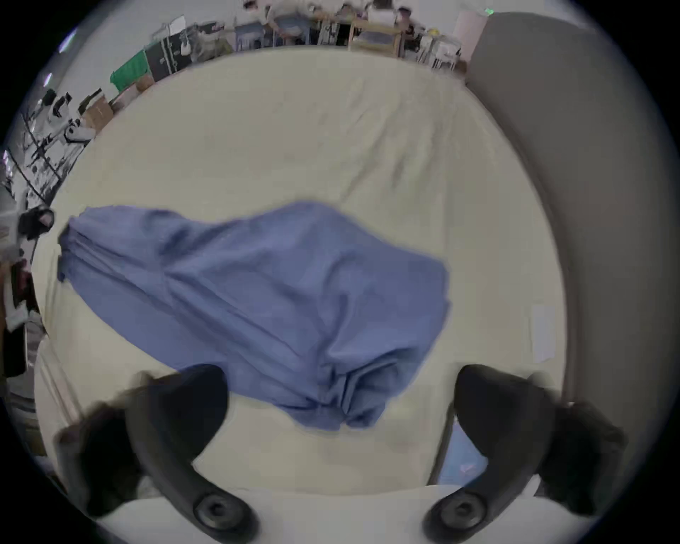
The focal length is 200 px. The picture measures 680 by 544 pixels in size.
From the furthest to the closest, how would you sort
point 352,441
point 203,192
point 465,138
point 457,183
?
point 465,138
point 457,183
point 203,192
point 352,441

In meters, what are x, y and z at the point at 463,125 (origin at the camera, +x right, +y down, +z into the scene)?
(0.297, -0.355, 0.340)

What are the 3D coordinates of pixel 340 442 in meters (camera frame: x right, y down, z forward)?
(0.001, 0.158, 0.145)

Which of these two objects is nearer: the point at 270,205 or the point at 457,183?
the point at 270,205

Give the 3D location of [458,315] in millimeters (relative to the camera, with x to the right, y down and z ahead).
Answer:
(127, 45, 189)

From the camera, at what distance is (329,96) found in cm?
30.9

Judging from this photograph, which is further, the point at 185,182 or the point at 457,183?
the point at 457,183

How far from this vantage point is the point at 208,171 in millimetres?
219

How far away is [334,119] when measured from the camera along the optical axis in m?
0.27

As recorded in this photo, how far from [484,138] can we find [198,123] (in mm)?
643

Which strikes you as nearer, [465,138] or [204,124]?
[204,124]

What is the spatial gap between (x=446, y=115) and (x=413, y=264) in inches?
16.92

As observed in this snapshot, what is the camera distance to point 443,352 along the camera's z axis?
176mm

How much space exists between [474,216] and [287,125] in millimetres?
315

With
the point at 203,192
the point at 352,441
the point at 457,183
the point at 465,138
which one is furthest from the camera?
the point at 465,138

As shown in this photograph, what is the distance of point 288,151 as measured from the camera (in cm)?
23.8

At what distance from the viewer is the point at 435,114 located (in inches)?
13.18

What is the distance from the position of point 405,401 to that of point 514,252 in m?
0.26

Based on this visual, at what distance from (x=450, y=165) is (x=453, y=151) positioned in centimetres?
5.6

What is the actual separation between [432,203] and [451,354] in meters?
0.18

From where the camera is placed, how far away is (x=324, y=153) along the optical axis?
0.24m

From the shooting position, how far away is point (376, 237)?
0.21 m

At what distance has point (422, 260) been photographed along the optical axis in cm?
20.9
